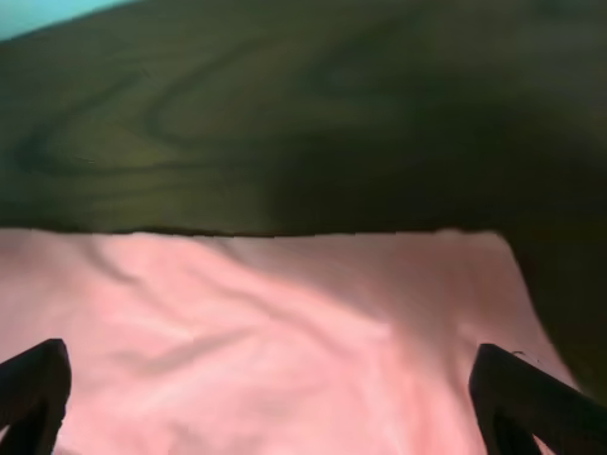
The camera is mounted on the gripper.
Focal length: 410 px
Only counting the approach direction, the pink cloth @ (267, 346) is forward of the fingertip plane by 9.1 cm.
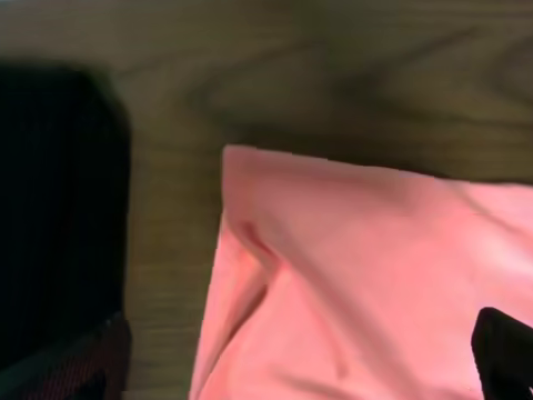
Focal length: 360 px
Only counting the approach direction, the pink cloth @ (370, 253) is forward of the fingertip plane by 10.9 cm.
